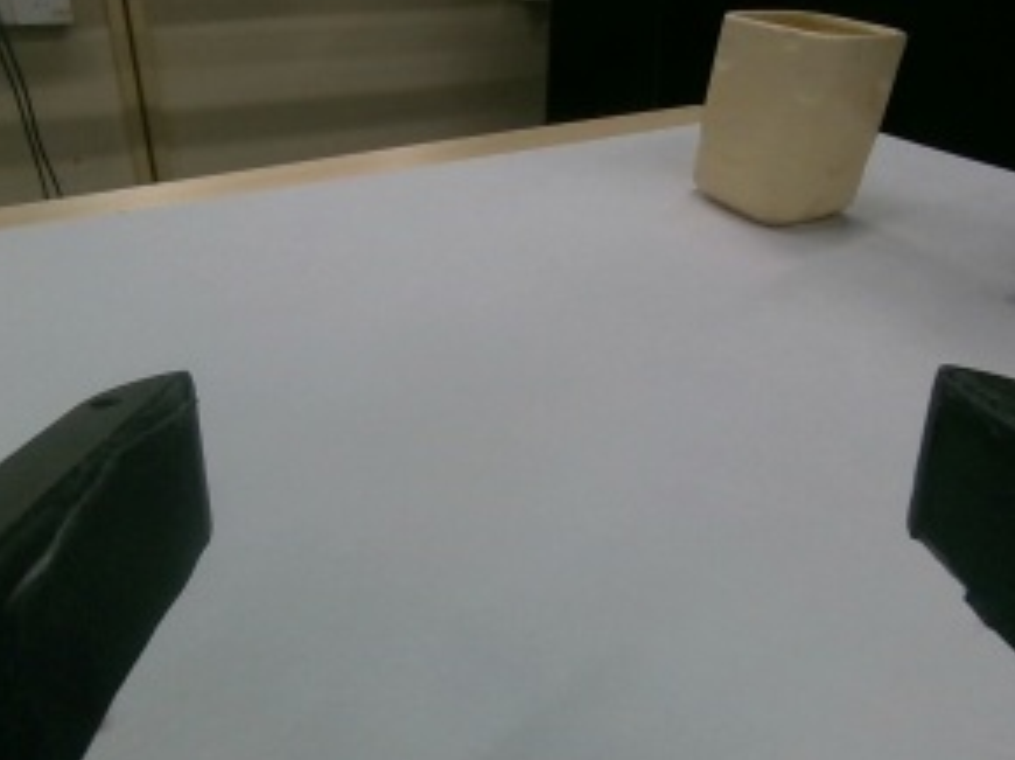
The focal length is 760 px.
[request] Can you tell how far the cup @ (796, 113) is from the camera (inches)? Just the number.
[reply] 16.2
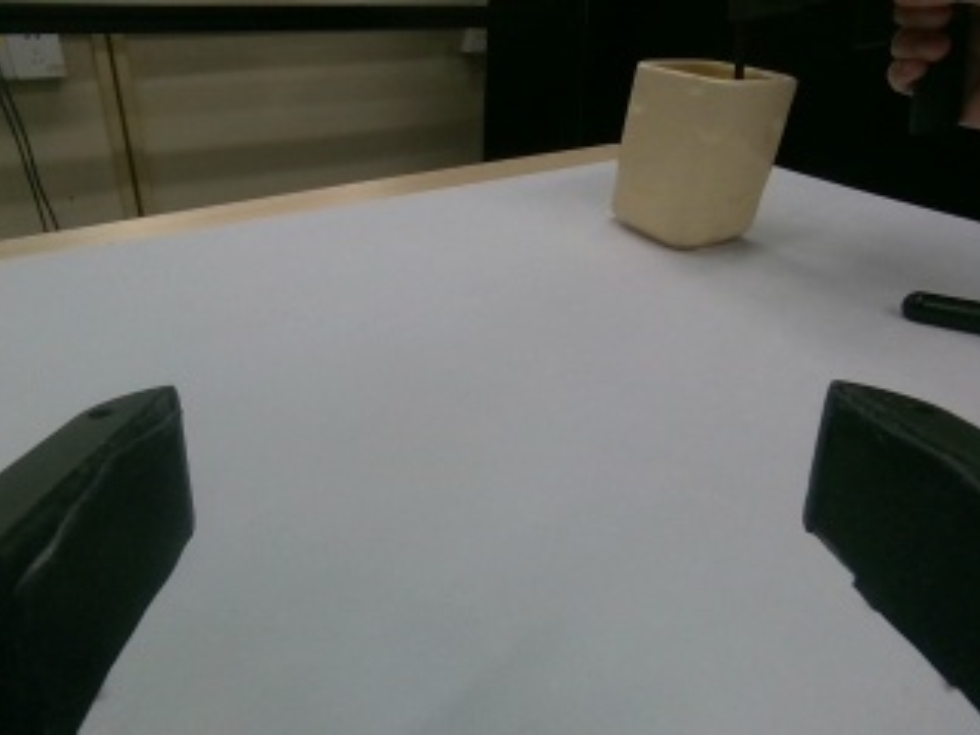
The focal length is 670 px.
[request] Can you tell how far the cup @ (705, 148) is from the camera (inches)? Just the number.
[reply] 16.1
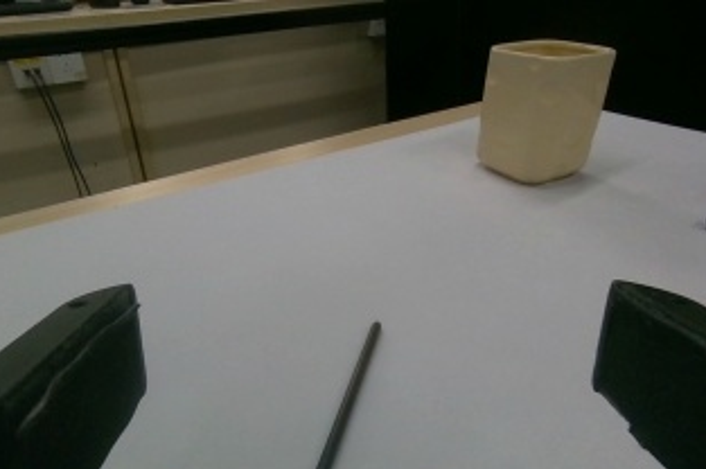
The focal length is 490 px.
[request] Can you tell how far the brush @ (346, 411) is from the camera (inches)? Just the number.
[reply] 8.9
